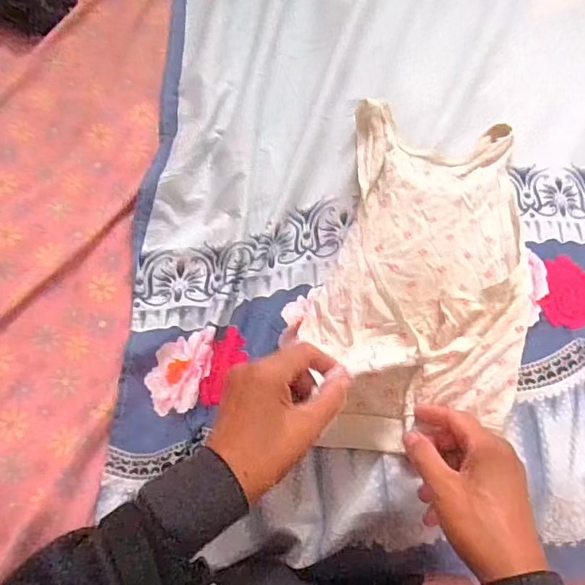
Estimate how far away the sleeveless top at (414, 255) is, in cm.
50.5
